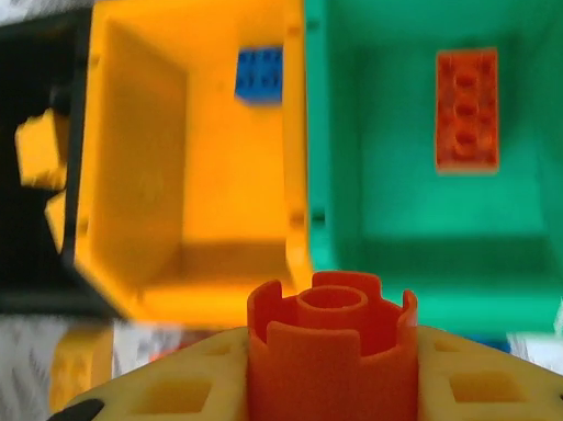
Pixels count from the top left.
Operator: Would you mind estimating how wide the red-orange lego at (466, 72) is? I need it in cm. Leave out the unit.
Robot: 3.1
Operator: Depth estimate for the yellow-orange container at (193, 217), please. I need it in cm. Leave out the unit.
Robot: 28.2
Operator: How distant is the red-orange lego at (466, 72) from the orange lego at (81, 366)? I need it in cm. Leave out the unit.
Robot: 29.8
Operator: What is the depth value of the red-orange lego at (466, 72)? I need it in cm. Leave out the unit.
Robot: 23.0
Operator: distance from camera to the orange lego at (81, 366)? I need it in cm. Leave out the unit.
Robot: 27.5
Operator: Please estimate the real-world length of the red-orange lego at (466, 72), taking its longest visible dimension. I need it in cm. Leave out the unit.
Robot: 6.6
